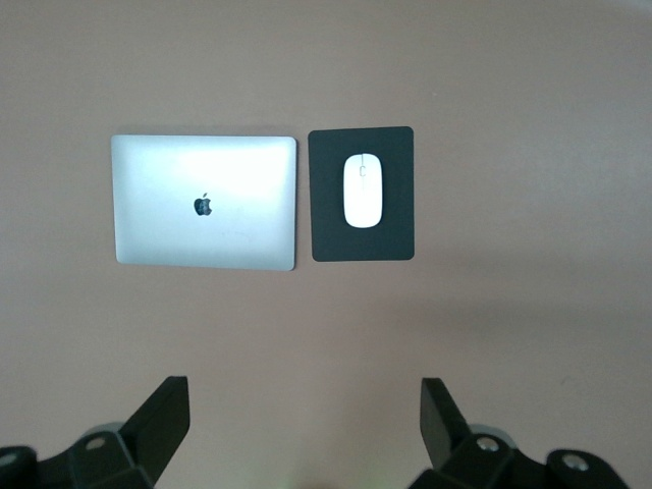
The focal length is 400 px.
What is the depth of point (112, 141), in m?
0.64
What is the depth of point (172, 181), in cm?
63.8
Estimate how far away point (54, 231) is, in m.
0.67
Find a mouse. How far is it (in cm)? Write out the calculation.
Position in the image: (363, 170)
Opposite edges: (363, 153), (363, 227)
Apparent span = 227 − 153 = 74 px
True span ≈ 11.5 cm
Distance = focal length × true span ÷ apparent span = 400 × 11.5 ÷ 74 = 62.2 cm
